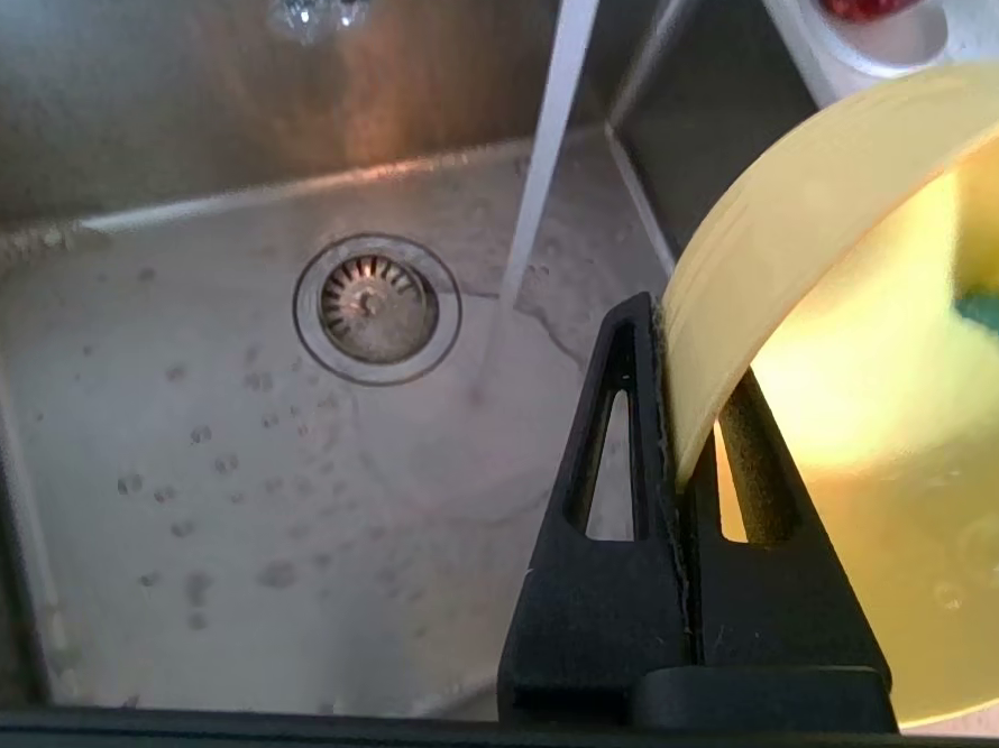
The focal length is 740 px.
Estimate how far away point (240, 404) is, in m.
0.50
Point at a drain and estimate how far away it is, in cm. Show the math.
Location: (377, 295)
Edge pixels: (295, 309), (459, 309)
Span in the image = 459 − 295 = 164 px
True span ≈ 11.7 cm
Depth = focal length × true span / span in the image = 740 × 11.7 / 164 = 52.8 cm
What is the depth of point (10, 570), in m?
0.42
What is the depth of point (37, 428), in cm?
46.0
